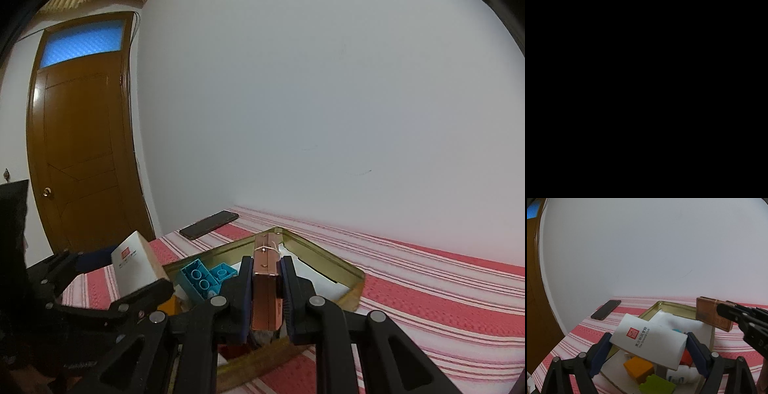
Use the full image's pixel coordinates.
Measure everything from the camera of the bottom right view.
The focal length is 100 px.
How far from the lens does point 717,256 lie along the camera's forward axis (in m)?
0.361

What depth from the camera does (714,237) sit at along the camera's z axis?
331 millimetres

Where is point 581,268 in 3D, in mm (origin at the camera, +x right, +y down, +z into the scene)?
(-455, -197, 602)

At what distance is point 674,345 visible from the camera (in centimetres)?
9.3

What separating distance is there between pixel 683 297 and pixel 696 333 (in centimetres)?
25.3

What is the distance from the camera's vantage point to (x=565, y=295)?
2.576 feet

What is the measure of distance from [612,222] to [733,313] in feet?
1.983

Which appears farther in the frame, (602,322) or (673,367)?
(602,322)

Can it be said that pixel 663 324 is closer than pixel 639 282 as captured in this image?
Yes

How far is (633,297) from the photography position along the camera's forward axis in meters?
0.556

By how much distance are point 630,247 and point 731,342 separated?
0.548m

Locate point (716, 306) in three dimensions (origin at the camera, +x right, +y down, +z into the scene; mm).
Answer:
(106, 14, 134)

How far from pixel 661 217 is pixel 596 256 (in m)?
0.412

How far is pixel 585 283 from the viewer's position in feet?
2.091

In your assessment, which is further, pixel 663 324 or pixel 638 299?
pixel 638 299

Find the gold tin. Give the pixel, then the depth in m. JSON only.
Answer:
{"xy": [668, 306], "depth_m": 0.356}

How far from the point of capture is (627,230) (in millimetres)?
431

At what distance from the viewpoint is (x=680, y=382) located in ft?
0.406

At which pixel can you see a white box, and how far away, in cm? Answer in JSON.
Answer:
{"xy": [650, 340], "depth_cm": 9.8}
